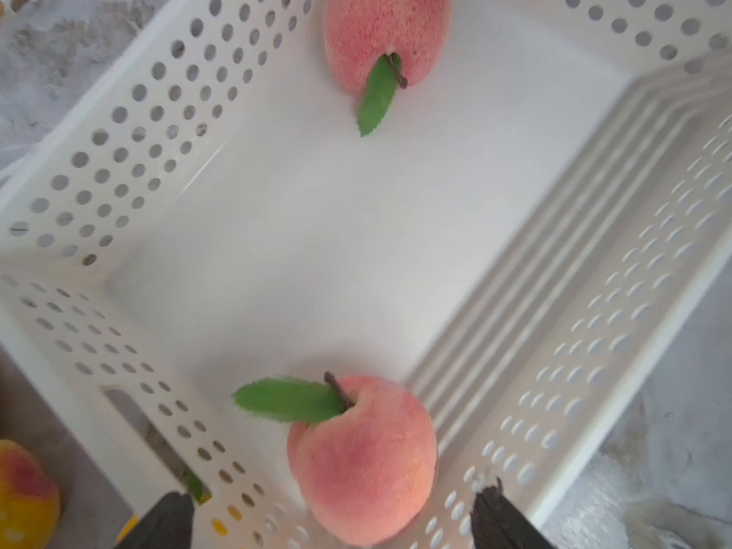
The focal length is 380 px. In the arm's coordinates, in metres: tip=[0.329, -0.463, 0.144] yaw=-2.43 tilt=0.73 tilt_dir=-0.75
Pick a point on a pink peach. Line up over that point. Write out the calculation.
Pink peach: pixel (364, 460)
Spot straight below the gripper: (347, 470)
Error right in the image ≈ 0.007 m
Error up in the image ≈ 0.003 m
Image right, in the arm's axes = (cos(yaw), sin(yaw)) = (cos(-2.43), sin(-2.43)) = (-0.757, -0.653)
Image up, in the arm's axes = (-sin(yaw), cos(yaw)) = (0.653, -0.757)
Move = error right * image right + error up * image up = 0.007 * (-0.757, -0.653) + 0.003 * (0.653, -0.757) = (-0.003, -0.007) m
Target = tip + move = (0.329, -0.463) + (-0.003, -0.007) = (0.326, -0.470) m
Length of the move = sqrt((-0.003)^2 + (-0.007)^2) = 0.008 m
Already lined up (within 0.02 m)? 0.008 < 0.02, so yes
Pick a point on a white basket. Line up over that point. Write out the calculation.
White basket: pixel (450, 254)
Spot straight below the gripper: (347, 470)
Error right in the image ≈ 0.058 m
Error up in the image ≈ 0.101 m
Image right, in the arm's axes = (cos(yaw), sin(yaw)) = (cos(-2.43), sin(-2.43)) = (-0.757, -0.653)
Image up, in the arm's axes = (-sin(yaw), cos(yaw)) = (0.653, -0.757)
Move = error right * image right + error up * image up = 0.058 * (-0.757, -0.653) + 0.101 * (0.653, -0.757) = (0.022, -0.114) m
Target = tip + move = (0.329, -0.463) + (0.022, -0.114) = (0.351, -0.577) m
Length of the move = sqrt(0.022^2 + (-0.114)^2) = 0.116 m
Already lined up (within 0.02 m)? 0.116 >= 0.02, so no
